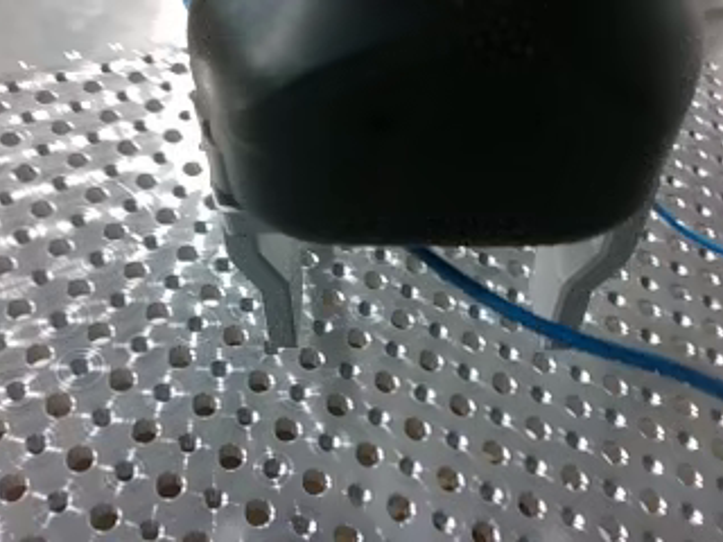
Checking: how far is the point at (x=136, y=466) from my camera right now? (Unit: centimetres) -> Roughly 21.3 cm
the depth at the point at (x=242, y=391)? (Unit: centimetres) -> Roughly 23.4 cm
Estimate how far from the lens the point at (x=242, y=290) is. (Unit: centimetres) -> Roughly 25.8 cm
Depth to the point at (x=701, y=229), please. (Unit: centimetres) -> Roughly 32.5 cm
